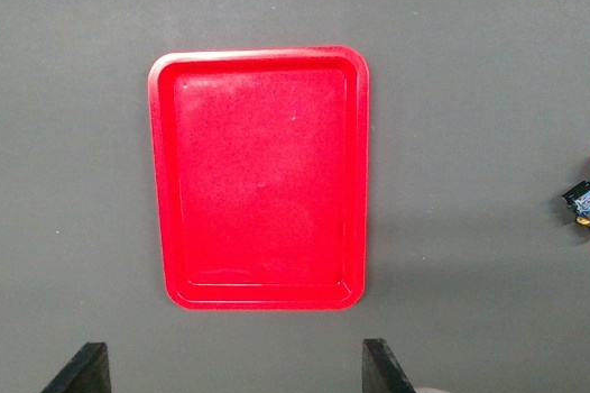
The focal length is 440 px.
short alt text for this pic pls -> Empty red tray on grey surface, seen from above
Please estimate how far the red tray seen at (258, 176) lies ahead of the gripper tips along its pointing axis. Use cm. Tell me briefly. -> 41.0 cm more.
How much should the claw move across and up or down to aim at the red tray seen at (258, 176) (cm)? Tell me briefly. -> Go 0.1 cm to the right and 6.3 cm up.
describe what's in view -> An empty red rectangular tray with rounded corners lies on a plain grey surface. Two dark gripper fingers show at the bottom edge, with a bit of something whitish beside the right one. A small black, blue and yellow object is partly cut off at the right edge.
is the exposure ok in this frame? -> Mostly fine, with even light, soft shadows and a slight sheen on the shiny surfaces.
